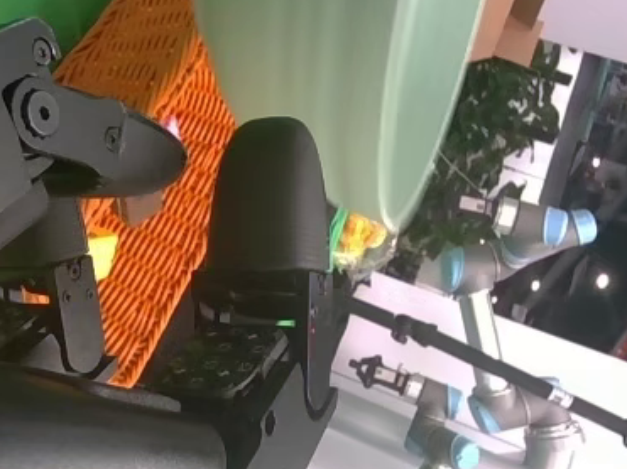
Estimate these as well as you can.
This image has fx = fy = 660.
Point (x=610, y=19) — depth? (in metres) Round it.
~2.4 metres
is the camera less than 0.2 metres away from the basket at (x=141, y=90)
Answer yes or no.
no
Depth comparison between point (x=514, y=177) and point (x=474, y=230): which is farther?
point (x=514, y=177)
Estimate depth: point (x=538, y=24). (in metres) Round it.
~2.3 metres
